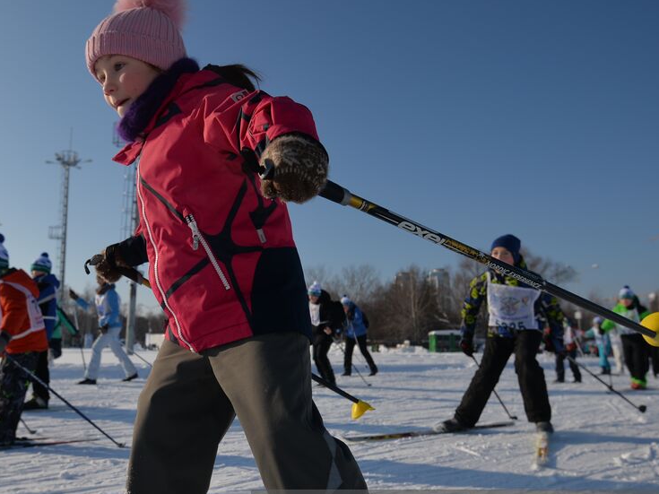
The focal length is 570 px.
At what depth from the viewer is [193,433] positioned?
177 centimetres

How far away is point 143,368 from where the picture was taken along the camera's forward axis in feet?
51.5

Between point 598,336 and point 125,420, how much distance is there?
50.1ft

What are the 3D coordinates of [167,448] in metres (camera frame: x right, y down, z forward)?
(-0.51, 0.64, 1.74)

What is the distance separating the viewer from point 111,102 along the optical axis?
82.8 inches

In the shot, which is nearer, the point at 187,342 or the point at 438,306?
the point at 187,342

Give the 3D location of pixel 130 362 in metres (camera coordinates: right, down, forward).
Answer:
(-3.91, 2.27, 10.74)

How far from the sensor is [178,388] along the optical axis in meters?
1.75

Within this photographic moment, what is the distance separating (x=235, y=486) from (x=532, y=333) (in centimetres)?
338

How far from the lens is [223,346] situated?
1.61 meters

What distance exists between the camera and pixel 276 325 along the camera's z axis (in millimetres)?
1587

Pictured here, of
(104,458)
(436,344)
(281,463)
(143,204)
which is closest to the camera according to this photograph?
(281,463)

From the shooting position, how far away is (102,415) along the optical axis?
6770 mm

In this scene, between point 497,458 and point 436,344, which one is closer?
point 497,458

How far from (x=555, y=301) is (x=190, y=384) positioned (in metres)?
5.06

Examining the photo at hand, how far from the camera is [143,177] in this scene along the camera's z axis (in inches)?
71.5

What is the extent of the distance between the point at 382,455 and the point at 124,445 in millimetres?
2238

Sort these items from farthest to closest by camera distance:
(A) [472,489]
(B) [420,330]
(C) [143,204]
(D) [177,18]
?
(B) [420,330], (A) [472,489], (D) [177,18], (C) [143,204]

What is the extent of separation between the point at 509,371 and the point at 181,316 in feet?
41.6

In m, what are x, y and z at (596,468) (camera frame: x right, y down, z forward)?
(1.87, 1.59, 4.32)

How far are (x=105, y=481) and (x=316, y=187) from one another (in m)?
3.04

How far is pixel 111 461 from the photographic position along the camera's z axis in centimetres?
418
